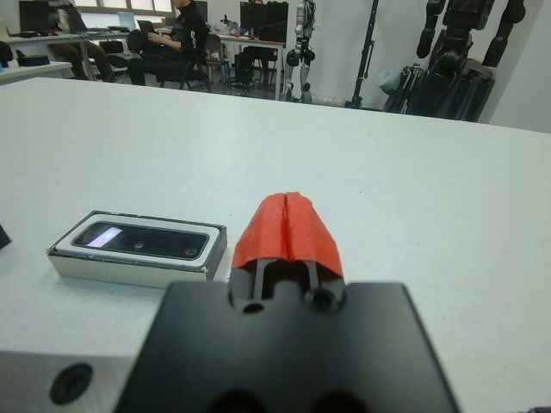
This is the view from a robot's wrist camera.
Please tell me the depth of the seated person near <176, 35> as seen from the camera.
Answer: 94.8 inches
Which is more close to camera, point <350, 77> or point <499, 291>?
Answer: Point <499, 291>
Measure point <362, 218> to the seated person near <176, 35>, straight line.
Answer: 117.9 inches
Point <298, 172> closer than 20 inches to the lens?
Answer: Yes
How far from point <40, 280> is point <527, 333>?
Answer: 12.5 inches
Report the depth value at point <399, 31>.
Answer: 101.0 inches
